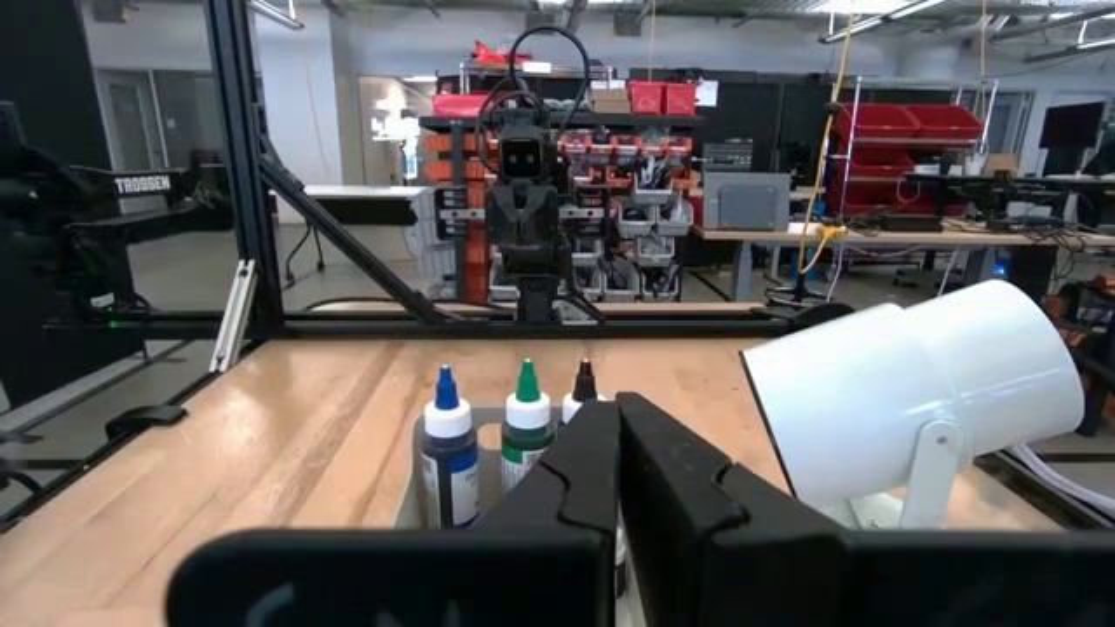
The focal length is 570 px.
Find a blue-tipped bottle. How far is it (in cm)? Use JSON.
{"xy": [450, 453], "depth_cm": 31.1}
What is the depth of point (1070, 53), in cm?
453.3
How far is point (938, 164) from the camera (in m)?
3.890
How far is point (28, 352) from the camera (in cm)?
228.0
